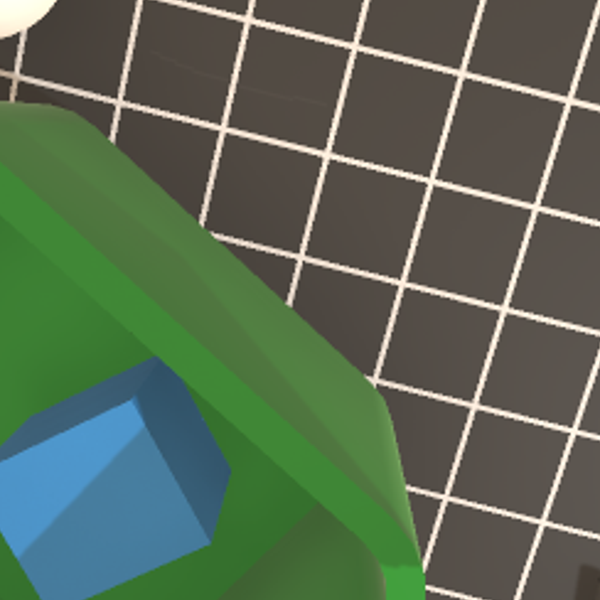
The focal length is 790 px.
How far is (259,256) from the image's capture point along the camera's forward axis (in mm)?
213

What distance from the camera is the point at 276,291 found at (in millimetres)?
215

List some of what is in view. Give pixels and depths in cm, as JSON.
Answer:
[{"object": "block", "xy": [106, 485], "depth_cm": 18.2}]

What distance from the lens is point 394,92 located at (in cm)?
20.2

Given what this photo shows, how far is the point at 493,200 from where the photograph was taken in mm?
207

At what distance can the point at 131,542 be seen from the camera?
0.608 ft

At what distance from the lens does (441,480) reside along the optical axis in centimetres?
22.5

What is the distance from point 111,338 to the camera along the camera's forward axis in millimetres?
216
